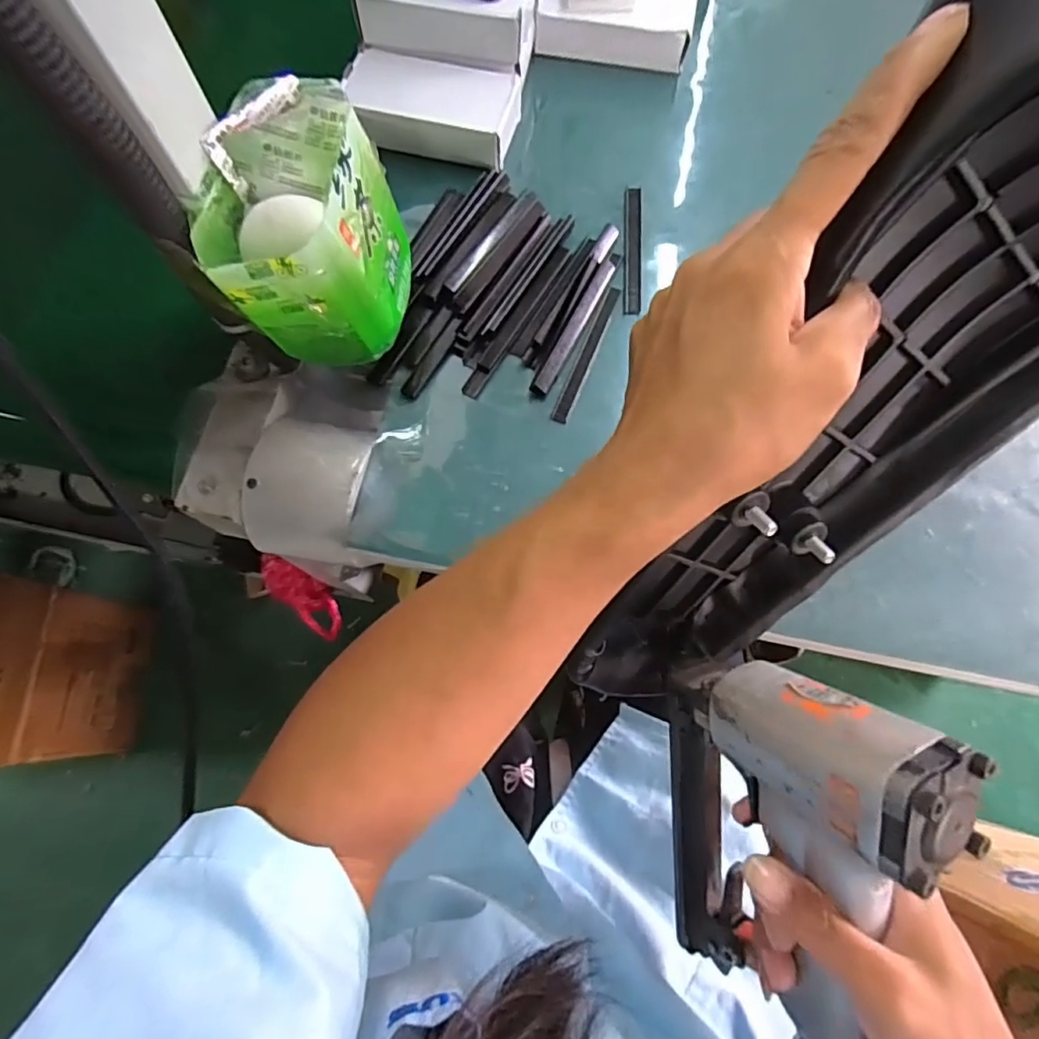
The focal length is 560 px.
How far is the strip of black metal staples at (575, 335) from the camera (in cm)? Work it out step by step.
Endpoints: (613, 263), (535, 395)
True size ≈ 10.3 cm
Size in pixels = √((613 − 535)² + (395 − 263)²) = 153 px
Distance from the camera = focal length × true size / size in pixels = 560 × 10.3 / 153 = 37.7 cm
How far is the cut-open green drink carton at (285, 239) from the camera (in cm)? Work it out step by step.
Endpoints: (298, 77), (299, 362)
True size ≈ 15.2 cm
Size in pixels = √((299 − 298)² + (362 − 77)²) = 285 px
Distance from the camera = focal length × true size / size in pixels = 560 × 15.2 / 285 = 29.9 cm
